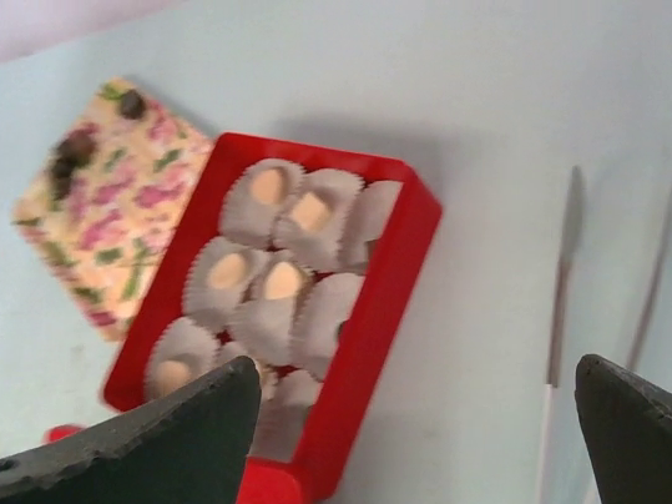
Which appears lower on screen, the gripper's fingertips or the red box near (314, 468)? the red box near (314, 468)
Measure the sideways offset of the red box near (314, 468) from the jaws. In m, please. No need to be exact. left 0.07 metres
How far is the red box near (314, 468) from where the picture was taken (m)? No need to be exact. 0.36 metres
